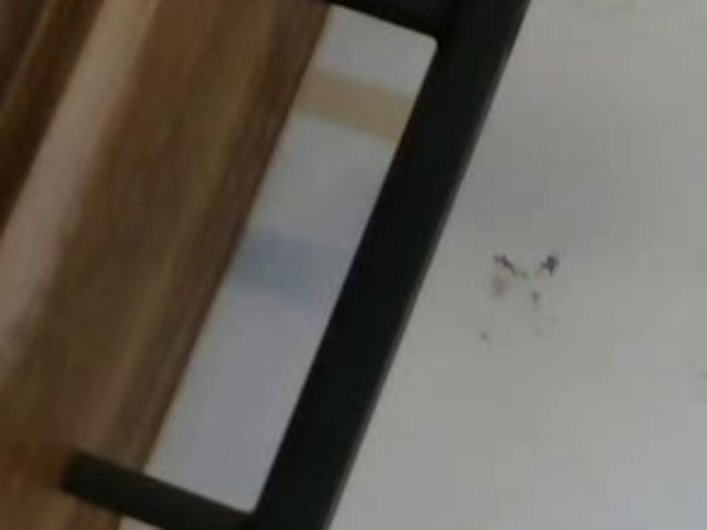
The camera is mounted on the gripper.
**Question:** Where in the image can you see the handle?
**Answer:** <381, 294>

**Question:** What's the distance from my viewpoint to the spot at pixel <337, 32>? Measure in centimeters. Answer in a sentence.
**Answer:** Its depth is about 40.9 cm.

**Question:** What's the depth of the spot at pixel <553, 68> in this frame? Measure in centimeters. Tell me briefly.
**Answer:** Depth: 40.0 cm.

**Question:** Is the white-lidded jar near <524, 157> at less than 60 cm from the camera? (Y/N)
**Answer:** This image doesn't seem to have a white-lidded jar in it.

